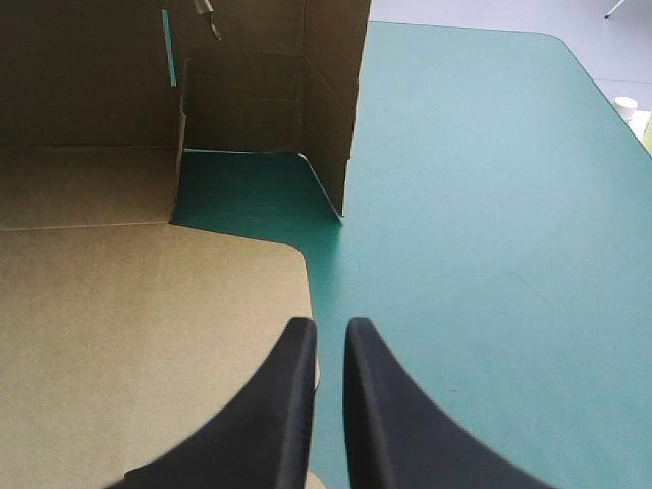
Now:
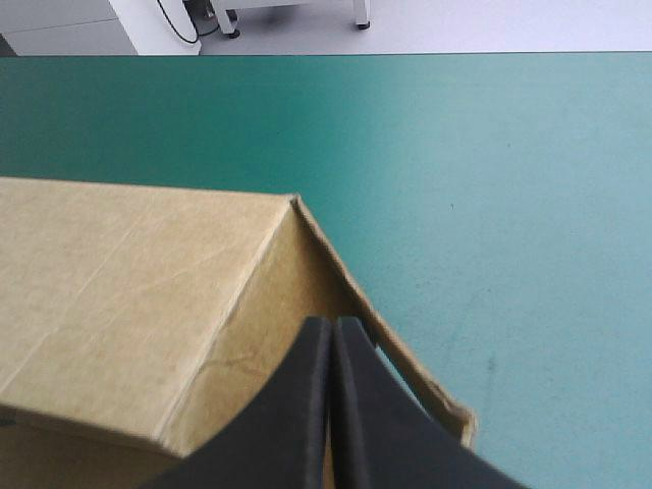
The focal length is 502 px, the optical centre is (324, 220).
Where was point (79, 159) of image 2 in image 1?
out of view
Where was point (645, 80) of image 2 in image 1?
[429, 39]
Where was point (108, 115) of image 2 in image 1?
out of view
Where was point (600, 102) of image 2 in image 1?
[399, 46]
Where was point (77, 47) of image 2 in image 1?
out of view
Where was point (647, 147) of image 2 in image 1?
[430, 67]
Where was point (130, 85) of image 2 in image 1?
out of view
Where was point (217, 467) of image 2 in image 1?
on the gripper
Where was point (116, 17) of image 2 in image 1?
out of view
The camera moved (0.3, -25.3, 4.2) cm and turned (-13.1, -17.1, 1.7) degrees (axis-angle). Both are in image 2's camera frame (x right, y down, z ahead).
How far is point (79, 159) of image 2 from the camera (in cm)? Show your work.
In image 1: out of view, so can't triangulate
Depth ≈ 57.7 cm
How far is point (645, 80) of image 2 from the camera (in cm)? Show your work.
In image 1: (429, 39)
Lens distortion: small
Without the rotation = (429, 39) rotated by (13.1, 17.1, -1.7) degrees = (620, -147)
Parallax in y = -147 - 80 = -227 px
Pixels from centre = -147 - 220 = -367 px
Depth = (focal length × move down - pixels from centre × move ahead) / parallax = (502 × (-25.3) - (-367) × 4.2) / (-227) = (-12700.6 - (-1541.4)) / (-227) = -11159.2 / (-227) = 49.2 cm
